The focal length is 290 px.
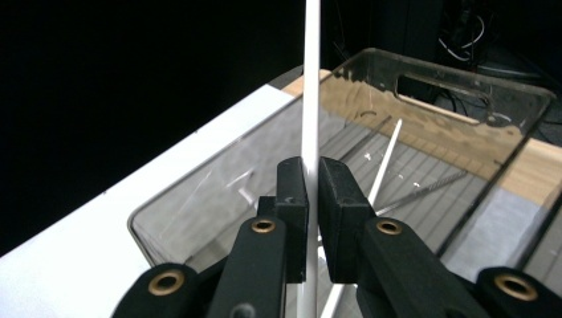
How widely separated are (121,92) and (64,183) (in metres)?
0.157

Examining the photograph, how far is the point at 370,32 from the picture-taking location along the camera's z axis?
1.185 meters

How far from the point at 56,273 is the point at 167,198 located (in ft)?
0.518

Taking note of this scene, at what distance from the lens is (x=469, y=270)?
195mm

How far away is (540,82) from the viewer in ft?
3.887

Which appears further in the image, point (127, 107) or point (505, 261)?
point (127, 107)

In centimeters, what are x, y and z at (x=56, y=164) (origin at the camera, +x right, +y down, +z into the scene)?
(-30.8, 0.8, 39.3)

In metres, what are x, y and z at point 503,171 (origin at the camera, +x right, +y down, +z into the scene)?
(0.124, 0.007, 0.159)

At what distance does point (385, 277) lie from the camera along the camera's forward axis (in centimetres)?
5.8

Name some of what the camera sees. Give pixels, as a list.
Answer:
- long white stick (309, 93)

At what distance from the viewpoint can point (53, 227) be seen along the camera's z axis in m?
0.300

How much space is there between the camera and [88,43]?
1.325ft

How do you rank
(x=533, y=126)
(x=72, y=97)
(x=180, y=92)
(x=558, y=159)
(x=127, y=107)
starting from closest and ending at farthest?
1. (x=533, y=126)
2. (x=558, y=159)
3. (x=72, y=97)
4. (x=127, y=107)
5. (x=180, y=92)

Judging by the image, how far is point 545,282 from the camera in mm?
182

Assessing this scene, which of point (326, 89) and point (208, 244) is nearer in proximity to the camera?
point (208, 244)

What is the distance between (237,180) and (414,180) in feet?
0.504

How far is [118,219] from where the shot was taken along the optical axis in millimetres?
292

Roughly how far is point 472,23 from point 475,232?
1403mm
